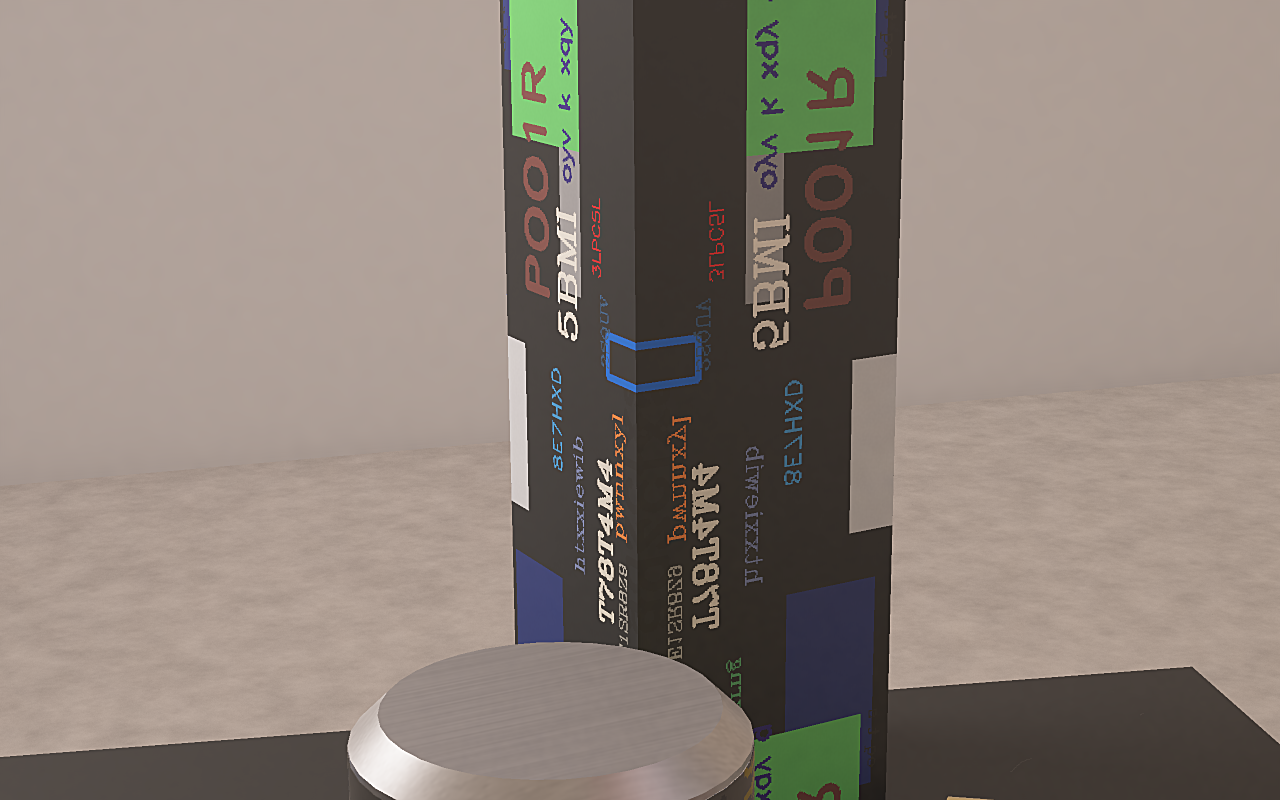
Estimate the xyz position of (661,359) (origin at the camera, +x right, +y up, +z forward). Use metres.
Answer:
(0.005, 0.009, 0.476)

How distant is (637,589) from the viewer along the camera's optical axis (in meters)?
0.49

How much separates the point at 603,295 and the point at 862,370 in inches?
2.69

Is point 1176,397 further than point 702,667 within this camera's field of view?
Yes

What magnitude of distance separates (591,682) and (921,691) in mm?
353

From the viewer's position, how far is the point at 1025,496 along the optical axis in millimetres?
3003

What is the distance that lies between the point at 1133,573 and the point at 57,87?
5.361 ft

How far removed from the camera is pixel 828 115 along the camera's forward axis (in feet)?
1.59

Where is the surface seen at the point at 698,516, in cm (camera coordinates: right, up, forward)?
(1.4, -2.7, 49.1)

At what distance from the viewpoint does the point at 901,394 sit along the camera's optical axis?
137.07 inches

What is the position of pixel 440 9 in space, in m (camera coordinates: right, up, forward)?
(-0.296, 0.580, 3.103)

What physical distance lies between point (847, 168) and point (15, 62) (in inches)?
104.81

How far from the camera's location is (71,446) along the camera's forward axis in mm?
3103

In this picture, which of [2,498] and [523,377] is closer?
[523,377]

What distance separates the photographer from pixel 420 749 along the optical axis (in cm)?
26.0

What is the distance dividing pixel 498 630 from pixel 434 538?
0.36 meters

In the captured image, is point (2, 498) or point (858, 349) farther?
point (2, 498)

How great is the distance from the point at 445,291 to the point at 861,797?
271.3cm

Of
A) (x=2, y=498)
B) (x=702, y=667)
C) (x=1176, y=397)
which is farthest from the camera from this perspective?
(x=1176, y=397)

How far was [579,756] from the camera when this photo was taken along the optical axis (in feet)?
0.84

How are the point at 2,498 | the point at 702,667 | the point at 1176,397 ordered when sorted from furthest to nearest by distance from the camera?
the point at 1176,397, the point at 2,498, the point at 702,667

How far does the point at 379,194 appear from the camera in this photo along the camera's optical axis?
3145 millimetres

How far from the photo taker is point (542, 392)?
0.52 meters
